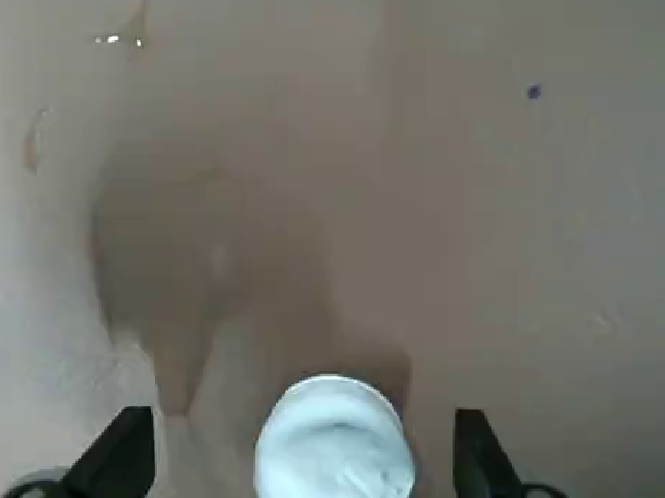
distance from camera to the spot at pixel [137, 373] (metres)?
0.161 metres.

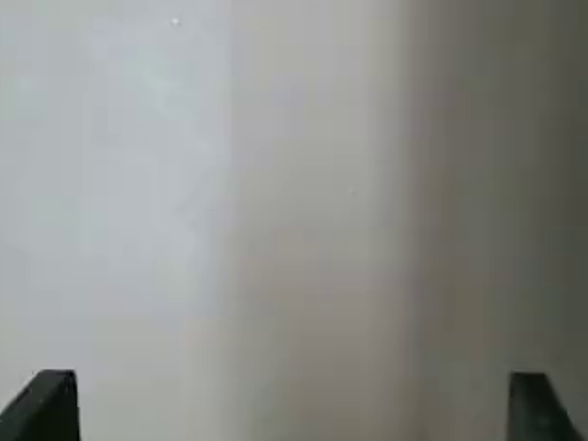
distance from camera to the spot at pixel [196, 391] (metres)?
0.592 metres.

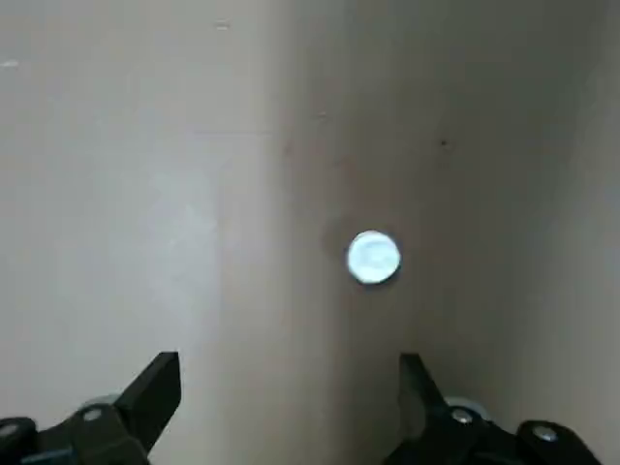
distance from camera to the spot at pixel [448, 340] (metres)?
0.353 metres.

